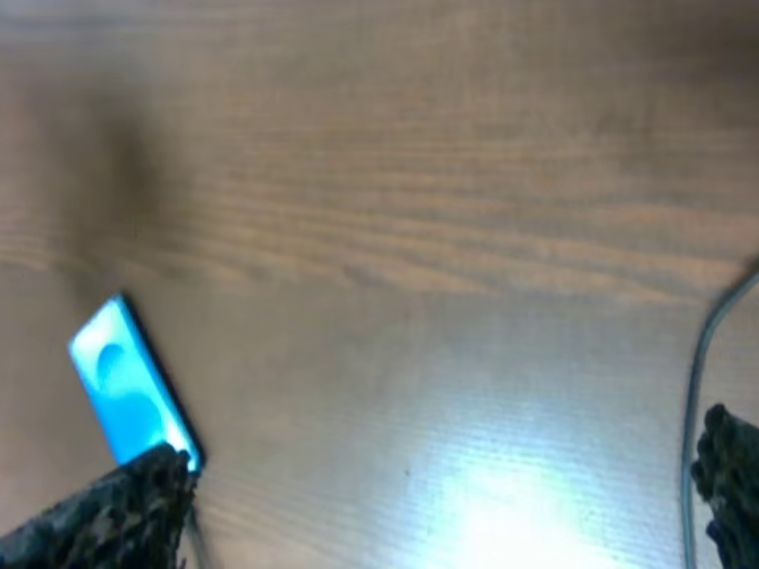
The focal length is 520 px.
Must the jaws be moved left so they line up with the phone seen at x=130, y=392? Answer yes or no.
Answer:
Yes.
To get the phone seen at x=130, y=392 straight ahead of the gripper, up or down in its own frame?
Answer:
Down.
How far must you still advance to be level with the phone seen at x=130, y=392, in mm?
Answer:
247 mm.
